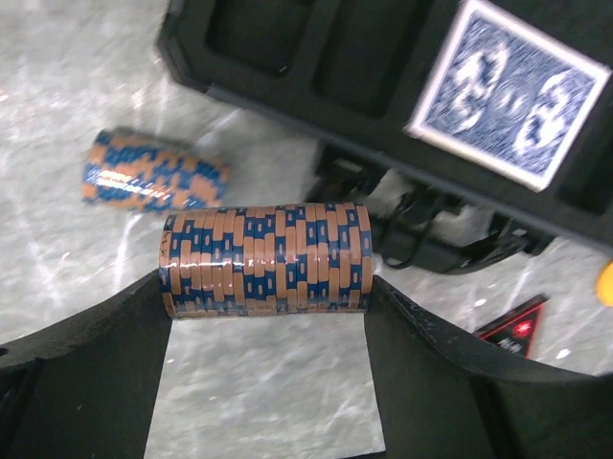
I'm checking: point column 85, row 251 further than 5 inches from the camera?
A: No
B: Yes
B
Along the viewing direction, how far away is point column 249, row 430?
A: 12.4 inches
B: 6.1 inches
A
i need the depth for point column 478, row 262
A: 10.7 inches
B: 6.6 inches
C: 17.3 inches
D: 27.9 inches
A
